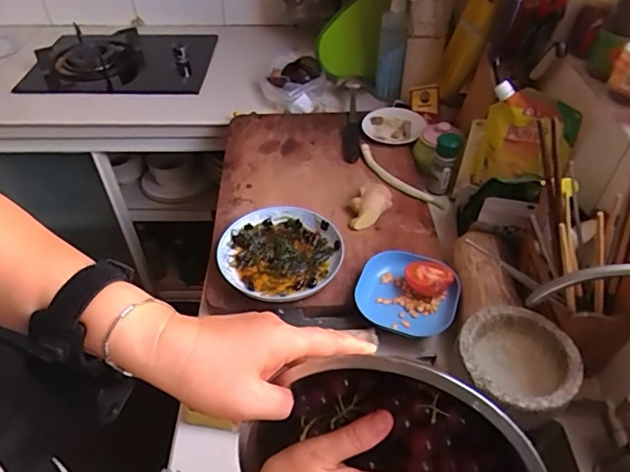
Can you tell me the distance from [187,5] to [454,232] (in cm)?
114.1

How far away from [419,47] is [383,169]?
0.970ft

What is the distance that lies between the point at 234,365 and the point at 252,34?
1231mm

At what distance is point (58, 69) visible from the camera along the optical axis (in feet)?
4.015

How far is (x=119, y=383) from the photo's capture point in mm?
334

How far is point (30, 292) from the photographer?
0.294 metres

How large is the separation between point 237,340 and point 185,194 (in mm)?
1141

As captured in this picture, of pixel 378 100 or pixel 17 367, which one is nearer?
pixel 17 367

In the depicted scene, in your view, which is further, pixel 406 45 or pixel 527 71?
pixel 406 45

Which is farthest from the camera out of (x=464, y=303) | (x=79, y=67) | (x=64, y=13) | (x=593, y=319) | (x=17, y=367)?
(x=64, y=13)

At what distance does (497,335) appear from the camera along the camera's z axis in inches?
22.65

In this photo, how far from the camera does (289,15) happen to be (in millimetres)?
1246

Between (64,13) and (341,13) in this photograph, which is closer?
(341,13)

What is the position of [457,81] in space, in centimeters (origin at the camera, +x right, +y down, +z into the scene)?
(28.3, -30.8, 97.2)

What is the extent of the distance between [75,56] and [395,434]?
125.8 cm

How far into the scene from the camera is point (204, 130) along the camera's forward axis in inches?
42.32

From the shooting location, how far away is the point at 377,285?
671 millimetres

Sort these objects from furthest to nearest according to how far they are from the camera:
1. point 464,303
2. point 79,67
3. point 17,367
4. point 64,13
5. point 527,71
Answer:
point 64,13 → point 79,67 → point 527,71 → point 464,303 → point 17,367

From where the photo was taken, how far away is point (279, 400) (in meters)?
0.310

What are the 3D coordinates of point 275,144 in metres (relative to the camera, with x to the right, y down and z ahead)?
(-0.076, -0.174, 0.929)

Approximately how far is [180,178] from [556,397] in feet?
3.682

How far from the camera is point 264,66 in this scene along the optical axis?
1.212 meters

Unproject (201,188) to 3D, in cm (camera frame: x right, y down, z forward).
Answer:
(-31.7, -13.1, 135.9)
